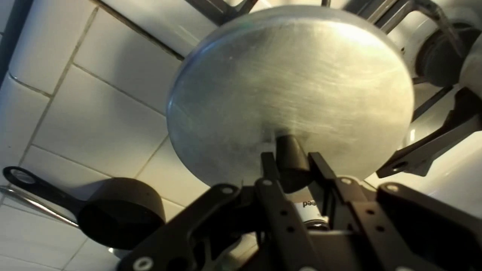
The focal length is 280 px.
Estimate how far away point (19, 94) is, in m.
0.262
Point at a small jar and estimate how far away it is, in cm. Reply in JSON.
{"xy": [306, 210], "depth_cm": 34.8}
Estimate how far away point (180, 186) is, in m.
0.360
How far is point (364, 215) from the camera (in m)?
0.096
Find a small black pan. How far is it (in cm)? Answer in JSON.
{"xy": [128, 199], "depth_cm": 30.5}
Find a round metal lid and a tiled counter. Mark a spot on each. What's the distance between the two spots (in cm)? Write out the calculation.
Round metal lid: at (293, 75), depth ≈ 14.7 cm
Tiled counter: at (113, 121), depth ≈ 29.1 cm
Difference in the image plane ≈ 16.4 cm
Depth difference = 29.1 − 14.7 = 14.4 cm
Total distance = √(difference in the image plane² + depth difference²) = √(16.4² + 14.4²) = 21.8 cm
